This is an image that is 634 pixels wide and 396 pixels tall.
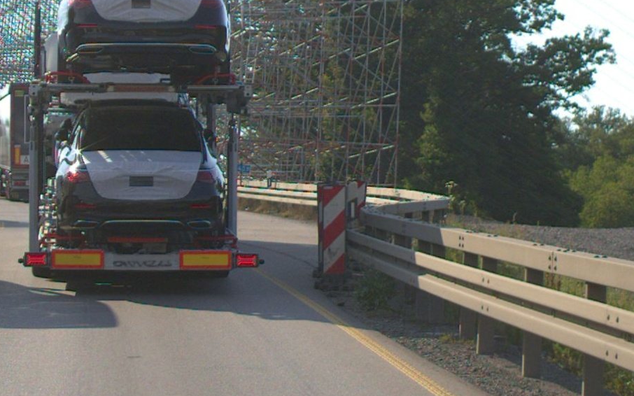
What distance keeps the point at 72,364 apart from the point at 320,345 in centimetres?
275

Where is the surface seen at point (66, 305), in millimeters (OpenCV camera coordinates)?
(-2571, 1093, 24503)

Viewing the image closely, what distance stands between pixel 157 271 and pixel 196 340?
749 centimetres

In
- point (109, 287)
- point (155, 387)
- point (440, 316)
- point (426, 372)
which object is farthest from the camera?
point (109, 287)

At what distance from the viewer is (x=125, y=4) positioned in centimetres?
2516

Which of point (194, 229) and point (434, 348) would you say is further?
point (194, 229)

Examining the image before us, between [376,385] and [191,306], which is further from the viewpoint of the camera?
[191,306]

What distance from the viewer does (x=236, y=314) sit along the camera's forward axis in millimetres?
23242

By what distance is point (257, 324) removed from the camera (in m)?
21.6

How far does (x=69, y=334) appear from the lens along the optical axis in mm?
20481

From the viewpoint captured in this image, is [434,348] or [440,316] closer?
[434,348]

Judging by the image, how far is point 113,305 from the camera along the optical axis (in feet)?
80.9

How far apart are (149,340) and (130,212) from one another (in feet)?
18.2

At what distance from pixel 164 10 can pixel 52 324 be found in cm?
496

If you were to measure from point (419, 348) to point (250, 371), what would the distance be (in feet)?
8.33

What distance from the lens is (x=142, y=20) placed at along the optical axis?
2517 centimetres

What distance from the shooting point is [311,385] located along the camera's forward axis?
52.7 feet

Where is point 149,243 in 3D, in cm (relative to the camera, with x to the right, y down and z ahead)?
(-189, 52, 2703)

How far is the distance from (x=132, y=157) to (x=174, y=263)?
1.20 meters

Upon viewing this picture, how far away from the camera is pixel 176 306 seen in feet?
82.3

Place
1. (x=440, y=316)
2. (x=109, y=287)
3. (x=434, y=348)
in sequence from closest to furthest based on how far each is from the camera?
(x=434, y=348)
(x=440, y=316)
(x=109, y=287)

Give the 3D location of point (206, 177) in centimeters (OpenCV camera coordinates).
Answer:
(-117, -21, 2524)

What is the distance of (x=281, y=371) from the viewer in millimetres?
17039
